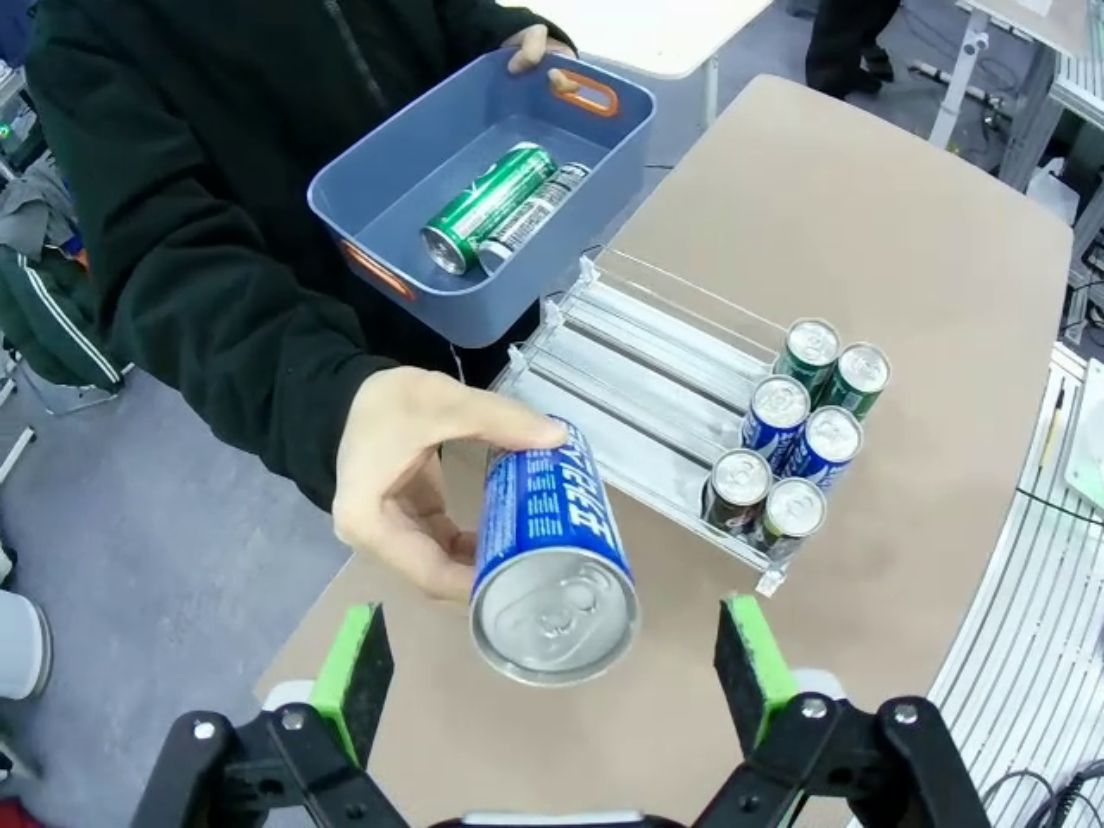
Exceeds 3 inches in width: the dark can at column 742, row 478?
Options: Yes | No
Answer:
No
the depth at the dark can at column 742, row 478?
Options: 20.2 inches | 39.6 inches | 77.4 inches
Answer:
20.2 inches
